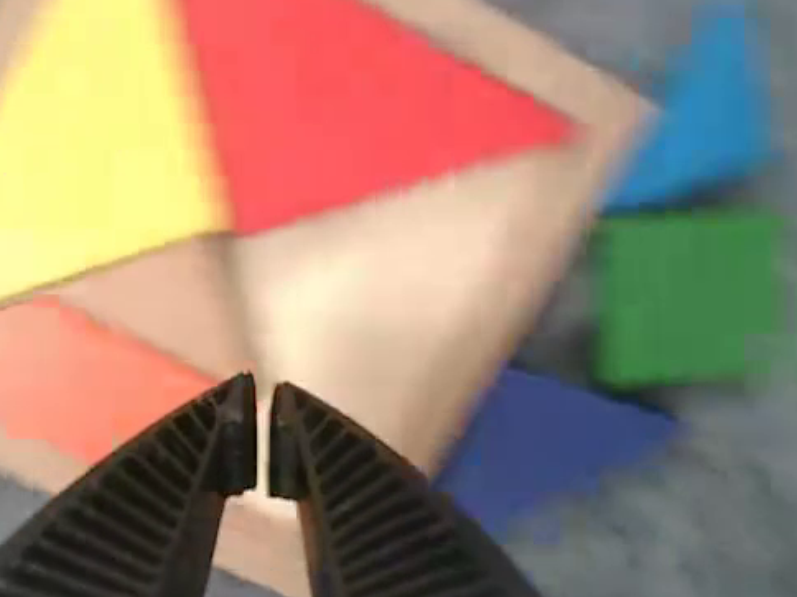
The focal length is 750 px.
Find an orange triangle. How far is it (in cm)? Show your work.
Position in the image: (35, 370)
Edge pixels: (13, 436), (75, 309)
Size in pixels = √((75 − 13)² + (436 − 309)²) = 141 px
True size ≈ 2.9 cm
Distance from the camera = focal length × true size / size in pixels = 750 × 2.9 / 141 = 15.4 cm
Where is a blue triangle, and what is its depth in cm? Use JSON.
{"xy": [717, 109], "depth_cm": 15.0}
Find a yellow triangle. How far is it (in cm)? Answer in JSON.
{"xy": [68, 166], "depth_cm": 14.1}
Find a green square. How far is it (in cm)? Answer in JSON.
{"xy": [684, 300], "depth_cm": 15.4}
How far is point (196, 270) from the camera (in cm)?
14.5
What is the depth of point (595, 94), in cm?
14.5
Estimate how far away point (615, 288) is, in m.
0.154
